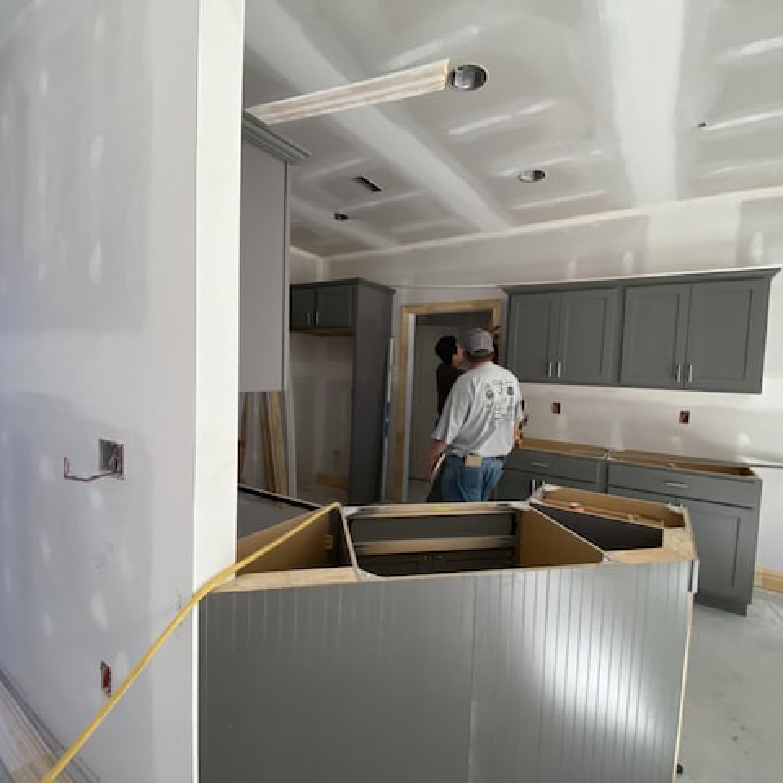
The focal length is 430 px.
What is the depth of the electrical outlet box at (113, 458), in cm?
126.3
